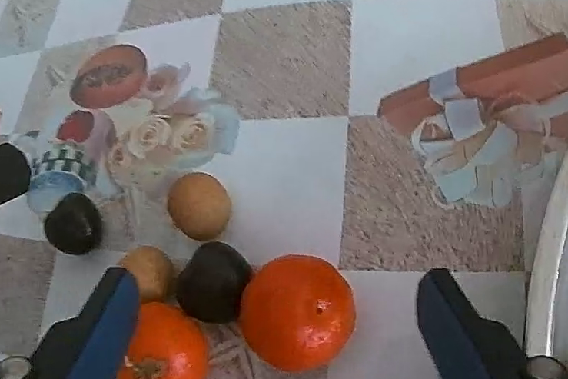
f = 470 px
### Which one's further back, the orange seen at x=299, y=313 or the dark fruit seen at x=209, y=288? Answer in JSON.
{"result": "dark fruit"}

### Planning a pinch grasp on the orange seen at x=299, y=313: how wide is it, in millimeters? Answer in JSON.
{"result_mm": 35}

